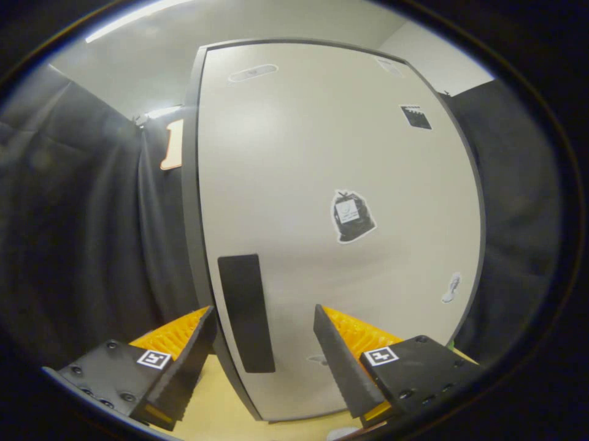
In this photo, does the shoe cabinet door at (337, 184) lie less than 30 centimeters from the point the shot was taken from? Return JSON. -> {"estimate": true}
In this photo, does the black-bag sticker at (351, 216) lie less than 30 centimeters from the point the shot was taken from? Return JSON. -> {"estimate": true}
In this photo, does the spot at pixel (219, 158) lie less than 23 centimeters from the point the shot was taken from? Return JSON. -> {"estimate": true}
In this photo, does the spot at pixel (275, 159) lie less than 7.5 centimeters from the point the shot was taken from? Return JSON. -> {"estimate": false}
In this photo, does the spot at pixel (145, 255) lie less than 40 centimeters from the point the shot was taken from? Return JSON. -> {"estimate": false}
